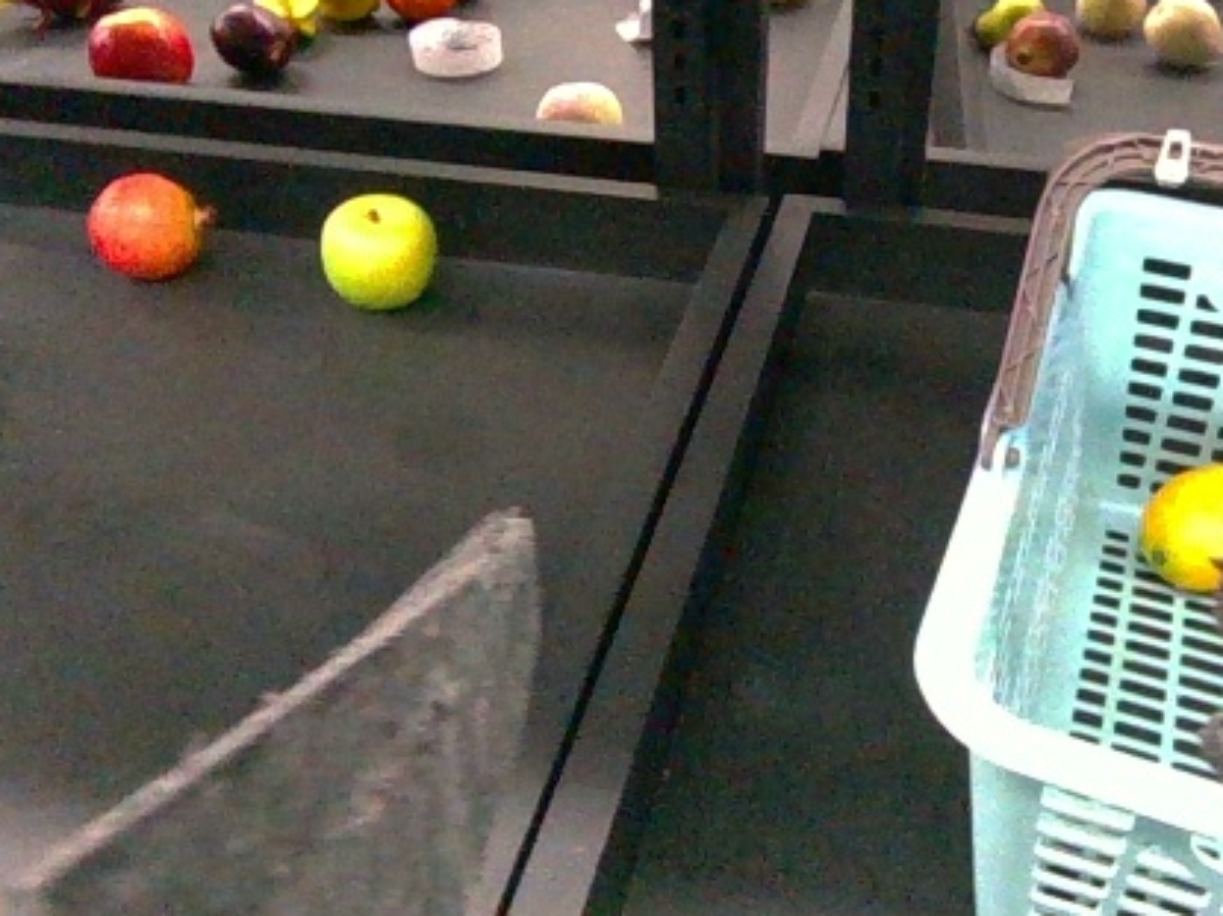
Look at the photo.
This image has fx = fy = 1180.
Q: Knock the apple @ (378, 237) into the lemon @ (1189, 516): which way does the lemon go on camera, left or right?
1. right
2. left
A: 1
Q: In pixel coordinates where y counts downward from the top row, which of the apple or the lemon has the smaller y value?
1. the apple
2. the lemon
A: 1
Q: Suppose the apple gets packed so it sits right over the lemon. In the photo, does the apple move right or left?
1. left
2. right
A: 2
